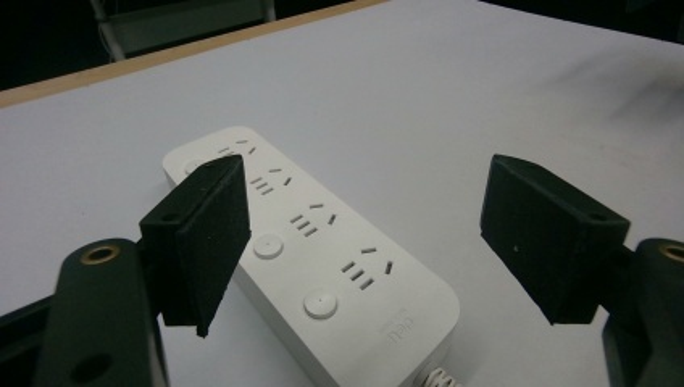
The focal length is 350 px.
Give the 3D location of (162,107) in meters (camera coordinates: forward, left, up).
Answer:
(0.343, 0.177, 0.085)

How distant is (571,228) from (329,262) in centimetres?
11.5

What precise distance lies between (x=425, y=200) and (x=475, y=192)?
3.9 centimetres

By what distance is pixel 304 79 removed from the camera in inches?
15.67

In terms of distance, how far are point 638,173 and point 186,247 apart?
0.34m

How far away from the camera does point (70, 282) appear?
0.204 ft

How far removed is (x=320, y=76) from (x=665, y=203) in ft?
1.09

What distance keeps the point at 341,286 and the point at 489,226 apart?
7.9cm

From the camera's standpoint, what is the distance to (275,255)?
0.568ft

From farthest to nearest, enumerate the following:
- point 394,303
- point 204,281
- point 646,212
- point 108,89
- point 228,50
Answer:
point 228,50 > point 108,89 > point 646,212 > point 394,303 > point 204,281

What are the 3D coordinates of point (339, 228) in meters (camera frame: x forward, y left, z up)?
(0.189, 0.001, -0.018)

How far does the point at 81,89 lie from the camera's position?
14.62 inches

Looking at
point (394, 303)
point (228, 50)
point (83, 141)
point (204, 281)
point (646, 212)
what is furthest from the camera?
point (228, 50)

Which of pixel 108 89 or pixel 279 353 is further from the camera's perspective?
pixel 108 89

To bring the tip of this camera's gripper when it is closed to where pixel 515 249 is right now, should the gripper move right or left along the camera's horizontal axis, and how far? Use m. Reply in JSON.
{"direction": "right", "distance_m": 0.042}

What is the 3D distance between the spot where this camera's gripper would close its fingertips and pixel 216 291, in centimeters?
5.1

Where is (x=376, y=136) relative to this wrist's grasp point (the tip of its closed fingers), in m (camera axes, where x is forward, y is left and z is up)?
(0.203, -0.026, 0.046)

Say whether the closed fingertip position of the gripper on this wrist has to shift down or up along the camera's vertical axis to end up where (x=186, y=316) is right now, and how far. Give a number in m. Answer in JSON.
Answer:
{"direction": "down", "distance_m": 0.032}

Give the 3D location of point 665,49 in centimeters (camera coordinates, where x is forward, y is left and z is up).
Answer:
(48.2, -44.7, 20.0)

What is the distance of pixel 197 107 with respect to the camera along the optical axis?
345 millimetres

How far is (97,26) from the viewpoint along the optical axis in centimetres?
123.5

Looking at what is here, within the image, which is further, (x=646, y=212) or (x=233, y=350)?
(x=646, y=212)

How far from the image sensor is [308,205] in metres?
0.20

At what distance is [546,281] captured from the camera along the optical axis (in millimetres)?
82

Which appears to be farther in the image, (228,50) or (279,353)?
(228,50)

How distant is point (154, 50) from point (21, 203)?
1448 millimetres

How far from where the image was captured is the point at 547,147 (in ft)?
0.98
